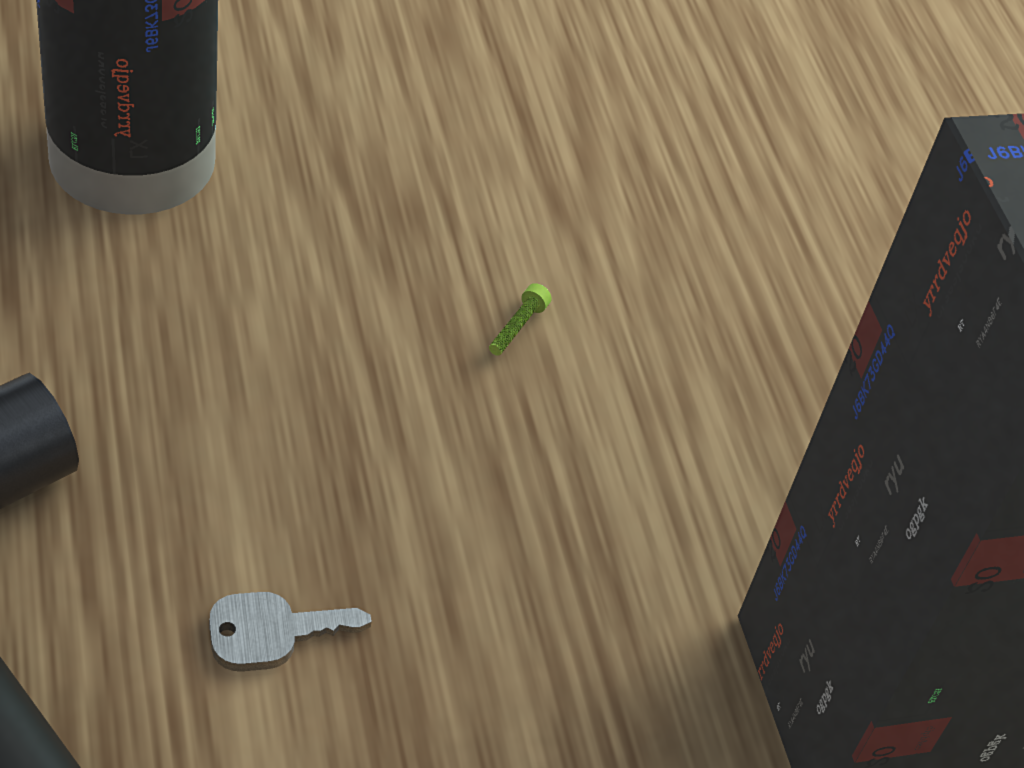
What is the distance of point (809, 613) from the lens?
0.405m

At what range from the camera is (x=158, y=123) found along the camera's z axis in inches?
19.20

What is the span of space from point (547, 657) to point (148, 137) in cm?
17.8

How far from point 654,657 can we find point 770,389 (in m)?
0.096

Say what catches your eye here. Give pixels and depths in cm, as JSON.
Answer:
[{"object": "bolt", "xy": [531, 305], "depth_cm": 50.1}]

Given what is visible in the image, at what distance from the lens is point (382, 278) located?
50.7 cm

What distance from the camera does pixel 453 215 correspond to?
1.731ft

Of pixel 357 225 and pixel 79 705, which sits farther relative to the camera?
pixel 357 225

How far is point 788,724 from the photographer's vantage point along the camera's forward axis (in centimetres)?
42.2

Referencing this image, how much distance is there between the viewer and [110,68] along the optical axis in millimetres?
470

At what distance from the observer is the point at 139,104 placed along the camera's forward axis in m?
0.480

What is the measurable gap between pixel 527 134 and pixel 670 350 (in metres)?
0.092

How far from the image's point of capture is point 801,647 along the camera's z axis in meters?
0.411

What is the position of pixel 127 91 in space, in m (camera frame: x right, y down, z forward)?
(-0.101, -0.077, 0.476)

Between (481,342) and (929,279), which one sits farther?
(481,342)

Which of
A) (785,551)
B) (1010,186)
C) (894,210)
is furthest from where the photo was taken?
(894,210)

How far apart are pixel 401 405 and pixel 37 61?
0.167 m

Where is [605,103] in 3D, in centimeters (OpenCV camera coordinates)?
(2.9, -8.8, 56.9)
